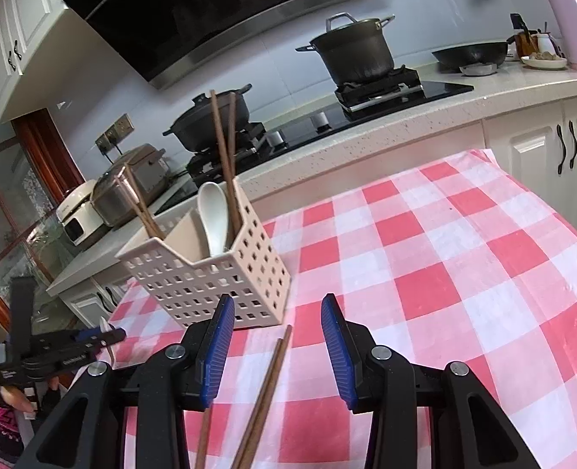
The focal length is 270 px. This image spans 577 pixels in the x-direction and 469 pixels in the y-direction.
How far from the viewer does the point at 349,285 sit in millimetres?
284

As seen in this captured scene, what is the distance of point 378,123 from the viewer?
1.368ft

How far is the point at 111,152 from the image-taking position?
1.052 metres

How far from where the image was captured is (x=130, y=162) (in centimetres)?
77.2

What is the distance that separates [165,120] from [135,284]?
74.2 centimetres

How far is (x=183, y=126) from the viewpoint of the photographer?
0.635 metres

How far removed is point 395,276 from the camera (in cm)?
26.1

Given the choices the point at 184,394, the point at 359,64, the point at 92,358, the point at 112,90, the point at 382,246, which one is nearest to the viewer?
the point at 184,394

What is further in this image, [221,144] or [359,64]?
[359,64]

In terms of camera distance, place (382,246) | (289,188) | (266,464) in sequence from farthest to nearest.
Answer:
(289,188) → (382,246) → (266,464)

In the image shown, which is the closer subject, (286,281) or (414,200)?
(286,281)

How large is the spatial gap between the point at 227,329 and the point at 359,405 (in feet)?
0.203

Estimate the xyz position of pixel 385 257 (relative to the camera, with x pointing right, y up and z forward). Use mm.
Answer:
(112, -26, 292)

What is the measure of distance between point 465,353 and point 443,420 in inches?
5.60

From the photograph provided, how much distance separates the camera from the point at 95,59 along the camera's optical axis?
2.581 feet

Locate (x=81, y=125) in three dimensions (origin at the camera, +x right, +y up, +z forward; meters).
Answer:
(-1.050, 0.564, 0.972)

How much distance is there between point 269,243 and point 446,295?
0.196 meters

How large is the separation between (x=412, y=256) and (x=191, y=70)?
3.284 feet

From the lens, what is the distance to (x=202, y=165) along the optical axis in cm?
69.5

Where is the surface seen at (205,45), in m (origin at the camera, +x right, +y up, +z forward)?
(-0.277, 0.656, 0.721)

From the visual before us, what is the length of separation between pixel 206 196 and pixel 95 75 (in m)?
1.207

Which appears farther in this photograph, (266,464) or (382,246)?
(382,246)

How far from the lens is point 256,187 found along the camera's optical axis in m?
0.467
